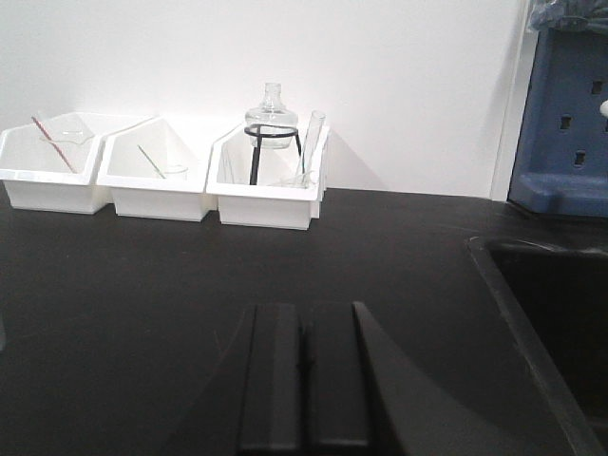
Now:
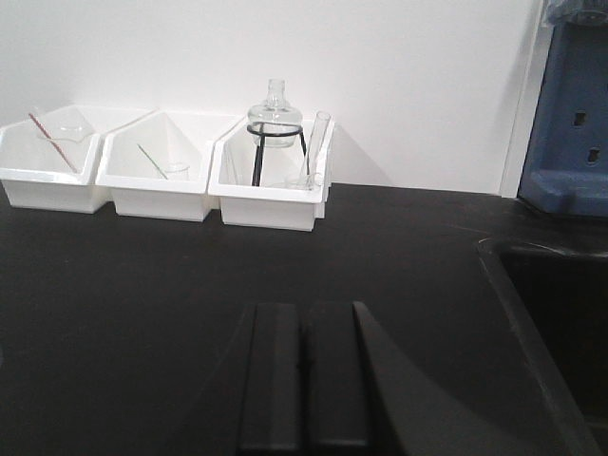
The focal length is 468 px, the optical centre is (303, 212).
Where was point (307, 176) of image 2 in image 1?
[302, 175]
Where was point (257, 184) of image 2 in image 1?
[254, 184]
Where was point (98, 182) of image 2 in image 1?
[99, 182]
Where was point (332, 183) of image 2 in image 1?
[327, 188]
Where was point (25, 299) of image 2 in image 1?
[27, 290]
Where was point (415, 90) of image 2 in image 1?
[407, 96]
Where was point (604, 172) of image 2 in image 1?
[591, 174]
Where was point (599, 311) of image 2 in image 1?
[589, 306]
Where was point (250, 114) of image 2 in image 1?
[247, 116]
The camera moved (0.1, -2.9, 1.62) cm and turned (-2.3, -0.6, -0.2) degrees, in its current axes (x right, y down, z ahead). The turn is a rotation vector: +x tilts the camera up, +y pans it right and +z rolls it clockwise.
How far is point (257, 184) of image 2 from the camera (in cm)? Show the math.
In image 1: (254, 184)
Lens distortion: small
Without the rotation = (254, 184) rotated by (2.3, 0.6, 0.2) degrees = (259, 165)
Disparity in y = 165 − 184 = -19 px
Pixels from centre = 165 − 212 = -47 px
Depth = (focal length × move down − pixels from centre × move ahead) / disparity = (468 × (-2.9) − (-47) × 1.62) / (-19) = (-1357.2 − (-76.14)) / (-19) = -1281.06 / (-19) = 67.4 cm
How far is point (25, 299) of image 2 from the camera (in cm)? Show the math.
In image 1: (27, 290)
Lens distortion: small
Without the rotation = (27, 290) rotated by (2.3, 0.6, 0.2) degrees = (35, 269)
Disparity in y = 269 − 299 = -30 px
Pixels from centre = 269 − 212 = 57 px
Depth = (focal length × move down − pixels from centre × move ahead) / disparity = (468 × (-2.9) − 57 × 1.62) / (-30) = (-1357.2 − 92.34) / (-30) = -1449.54 / (-30) = 48.3 cm
